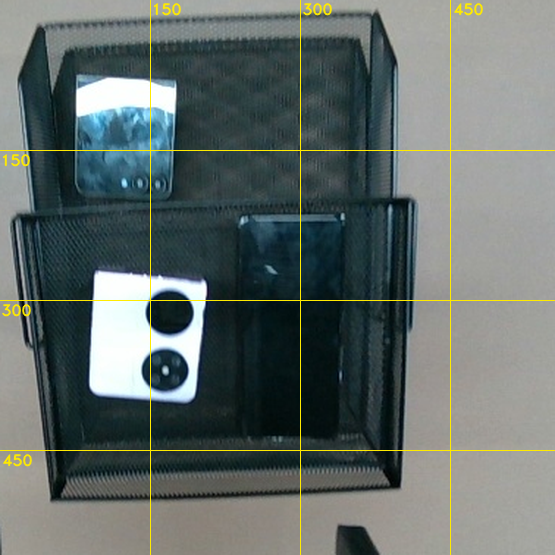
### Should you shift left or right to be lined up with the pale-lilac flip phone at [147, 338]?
Confirmed: left.

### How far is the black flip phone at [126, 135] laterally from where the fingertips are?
Estimate: 4.8 cm to the left.

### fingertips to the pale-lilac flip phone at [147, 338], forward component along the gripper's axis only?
22.3 cm along the approach axis.

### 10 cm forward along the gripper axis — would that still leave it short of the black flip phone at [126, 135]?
Yes.

